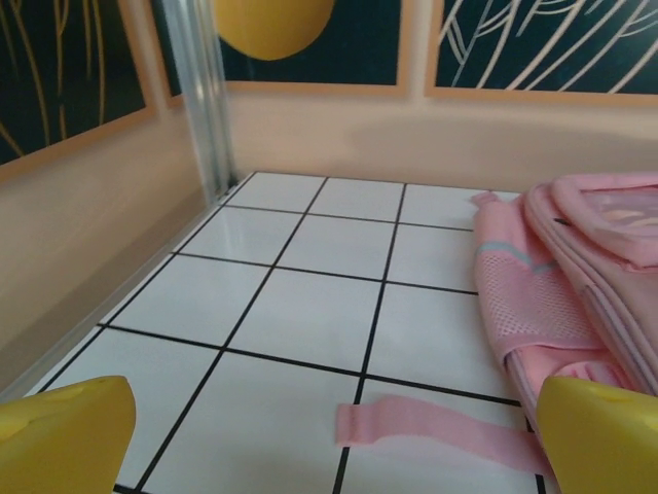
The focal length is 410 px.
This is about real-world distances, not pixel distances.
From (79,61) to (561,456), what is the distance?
0.43 metres

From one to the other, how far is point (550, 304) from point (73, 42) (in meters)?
0.43

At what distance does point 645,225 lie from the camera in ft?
0.87

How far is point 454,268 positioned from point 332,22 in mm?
299

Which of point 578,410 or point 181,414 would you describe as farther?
point 181,414

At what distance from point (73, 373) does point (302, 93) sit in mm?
377

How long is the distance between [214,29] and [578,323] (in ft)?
1.57

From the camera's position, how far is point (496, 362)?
268mm

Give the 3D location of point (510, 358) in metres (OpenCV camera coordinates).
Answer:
(0.108, 0.064, 0.238)

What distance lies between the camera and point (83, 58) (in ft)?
1.16

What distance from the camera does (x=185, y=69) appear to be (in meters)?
0.48

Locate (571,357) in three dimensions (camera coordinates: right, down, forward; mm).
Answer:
(136, 60, 225)

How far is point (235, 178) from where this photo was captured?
572 mm

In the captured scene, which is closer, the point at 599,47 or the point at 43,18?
the point at 43,18

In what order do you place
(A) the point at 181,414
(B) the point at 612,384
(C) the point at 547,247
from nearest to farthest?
(B) the point at 612,384 < (A) the point at 181,414 < (C) the point at 547,247

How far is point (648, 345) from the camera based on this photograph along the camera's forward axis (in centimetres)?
18.6

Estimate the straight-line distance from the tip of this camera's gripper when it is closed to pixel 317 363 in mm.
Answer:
185

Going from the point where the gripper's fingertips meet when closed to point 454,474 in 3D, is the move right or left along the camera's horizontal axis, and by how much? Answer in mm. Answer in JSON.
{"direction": "right", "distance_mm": 65}

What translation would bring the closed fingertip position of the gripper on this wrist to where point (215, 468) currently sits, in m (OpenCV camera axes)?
(-0.061, 0.083, 0.121)

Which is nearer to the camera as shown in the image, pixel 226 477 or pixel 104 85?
pixel 226 477

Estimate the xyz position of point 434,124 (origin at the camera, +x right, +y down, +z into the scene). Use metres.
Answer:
(0.124, -0.145, 0.469)

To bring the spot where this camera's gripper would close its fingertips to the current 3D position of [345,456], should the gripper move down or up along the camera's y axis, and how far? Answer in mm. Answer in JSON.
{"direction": "down", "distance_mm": 78}

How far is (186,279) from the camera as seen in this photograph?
1.164ft

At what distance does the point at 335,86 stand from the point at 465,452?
1.319 feet

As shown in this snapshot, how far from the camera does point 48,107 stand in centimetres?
32.9

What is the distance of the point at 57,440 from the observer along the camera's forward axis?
0.221ft

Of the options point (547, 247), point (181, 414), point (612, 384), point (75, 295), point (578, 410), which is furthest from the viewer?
point (75, 295)
